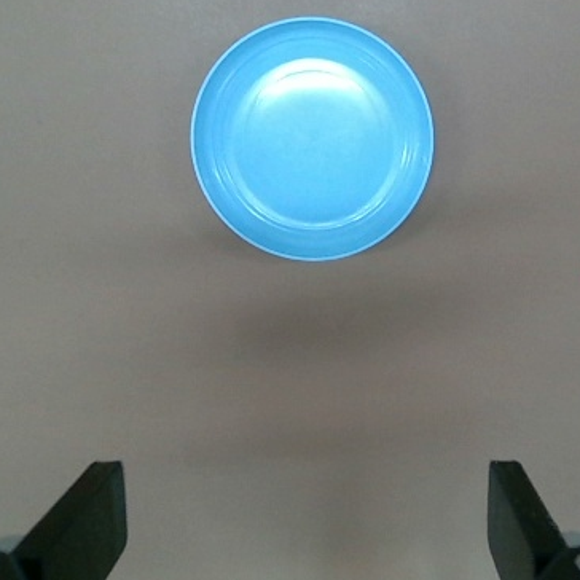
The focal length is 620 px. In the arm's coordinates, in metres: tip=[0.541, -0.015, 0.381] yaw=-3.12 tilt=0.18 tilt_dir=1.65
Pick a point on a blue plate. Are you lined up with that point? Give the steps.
Blue plate: pixel (313, 131)
Spot straight below the gripper: (330, 196)
Error right in the image ≈ -0.013 m
Error up in the image ≈ 0.055 m
Image right, in the arm's axes = (cos(yaw), sin(yaw)) = (cos(-3.12), sin(-3.12)) = (-1.000, -0.022)
Image up, in the arm's axes = (-sin(yaw), cos(yaw)) = (0.022, -1.000)
Move = error right × image right + error up × image up = -0.013 × (-1.000, -0.022) + 0.055 × (0.022, -1.000) = (0.014, -0.055) m
Target = tip + move = (0.541, -0.015) + (0.014, -0.055) = (0.555, -0.070) m
Length of the move = √(0.014² + (-0.055)²) = 0.057 m
Lined up (within 0.02 m)? 0.057 ≥ 0.02, so no
